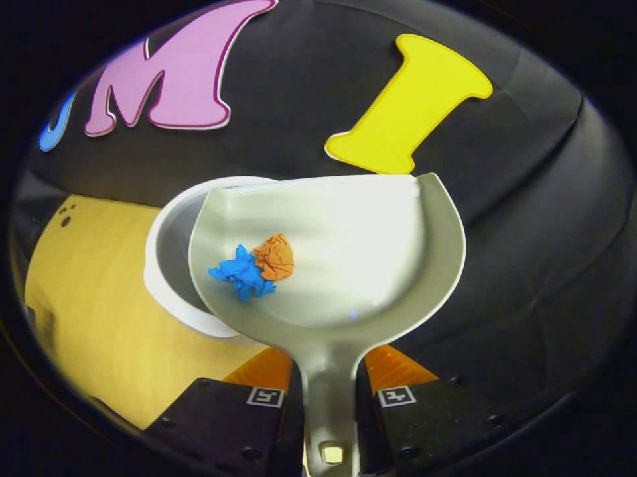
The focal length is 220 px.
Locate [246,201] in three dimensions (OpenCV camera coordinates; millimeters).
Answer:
(-68, -40, 189)

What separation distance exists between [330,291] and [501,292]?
0.52 metres

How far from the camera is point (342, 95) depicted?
7.69 inches

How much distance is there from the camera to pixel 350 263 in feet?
0.51

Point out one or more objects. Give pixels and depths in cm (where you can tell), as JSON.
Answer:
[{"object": "pale grey plastic dustpan", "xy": [366, 265], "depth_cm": 15.3}, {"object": "crumpled orange paper ball", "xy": [276, 258], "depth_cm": 16.0}, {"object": "white ribbed plastic garbage bin", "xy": [166, 265]}, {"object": "crumpled blue paper ball", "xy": [239, 273], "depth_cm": 15.3}]

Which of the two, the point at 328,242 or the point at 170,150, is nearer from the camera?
the point at 328,242

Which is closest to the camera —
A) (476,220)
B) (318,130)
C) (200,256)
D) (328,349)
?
(328,349)

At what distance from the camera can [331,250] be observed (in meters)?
0.16

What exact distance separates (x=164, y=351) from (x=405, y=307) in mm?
326

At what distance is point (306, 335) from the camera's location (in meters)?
0.12

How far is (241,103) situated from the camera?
0.20 metres

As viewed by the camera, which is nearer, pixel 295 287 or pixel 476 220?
pixel 295 287

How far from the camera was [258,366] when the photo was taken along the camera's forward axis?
0.297ft

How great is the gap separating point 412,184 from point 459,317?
51.2 cm

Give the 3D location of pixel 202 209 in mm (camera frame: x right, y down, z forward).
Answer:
(-102, -29, 165)

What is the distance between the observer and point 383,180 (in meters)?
0.17

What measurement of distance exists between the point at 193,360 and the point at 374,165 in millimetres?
428

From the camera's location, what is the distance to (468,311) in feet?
1.42
